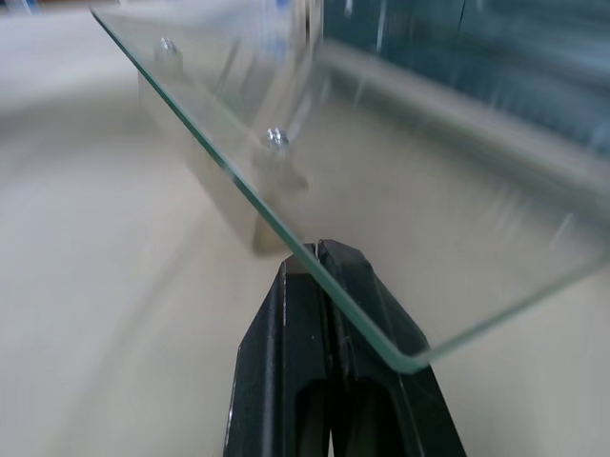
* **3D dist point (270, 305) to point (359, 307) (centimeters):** 1.7
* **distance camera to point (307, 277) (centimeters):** 7.5
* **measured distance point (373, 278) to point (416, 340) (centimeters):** 1.4
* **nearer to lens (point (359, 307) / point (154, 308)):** point (359, 307)
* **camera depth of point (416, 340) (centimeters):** 6.3
